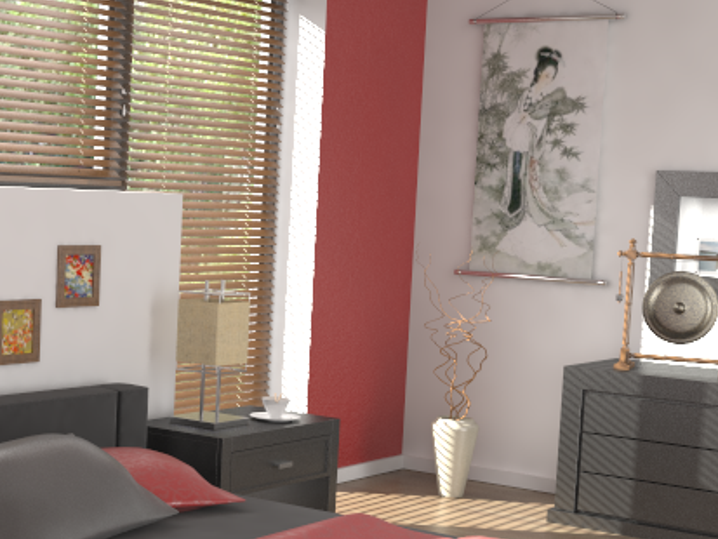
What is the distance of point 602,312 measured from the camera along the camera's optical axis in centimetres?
651

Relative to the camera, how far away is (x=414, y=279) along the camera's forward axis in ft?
22.9

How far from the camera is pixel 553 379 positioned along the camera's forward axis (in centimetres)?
663

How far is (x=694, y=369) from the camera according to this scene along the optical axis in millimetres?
6120

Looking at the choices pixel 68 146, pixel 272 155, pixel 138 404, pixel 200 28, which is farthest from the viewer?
pixel 272 155

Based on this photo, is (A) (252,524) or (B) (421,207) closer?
(A) (252,524)

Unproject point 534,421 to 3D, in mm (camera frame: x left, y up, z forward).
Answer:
(-743, -652, 6673)

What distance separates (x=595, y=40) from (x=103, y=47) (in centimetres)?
213

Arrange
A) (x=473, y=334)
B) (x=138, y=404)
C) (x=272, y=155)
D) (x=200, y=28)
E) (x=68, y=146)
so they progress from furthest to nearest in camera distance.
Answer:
1. (x=473, y=334)
2. (x=272, y=155)
3. (x=200, y=28)
4. (x=68, y=146)
5. (x=138, y=404)

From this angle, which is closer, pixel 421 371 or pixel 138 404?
pixel 138 404

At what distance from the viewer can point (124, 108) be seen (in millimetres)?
5539

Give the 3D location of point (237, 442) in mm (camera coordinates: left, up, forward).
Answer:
(397, -565, 5004)

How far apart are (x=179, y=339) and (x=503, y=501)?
71.4 inches

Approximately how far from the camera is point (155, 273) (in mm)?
5286

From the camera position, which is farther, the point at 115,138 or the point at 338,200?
the point at 338,200

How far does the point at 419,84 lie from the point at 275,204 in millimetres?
972

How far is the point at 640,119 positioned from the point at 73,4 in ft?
7.92

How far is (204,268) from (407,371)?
1.39m

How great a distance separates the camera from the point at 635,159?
21.1ft

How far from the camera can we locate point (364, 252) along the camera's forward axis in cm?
662

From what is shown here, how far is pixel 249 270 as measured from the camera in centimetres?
621

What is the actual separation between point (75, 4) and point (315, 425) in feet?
5.51

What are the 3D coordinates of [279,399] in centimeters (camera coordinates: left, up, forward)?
(28, -45, 537)
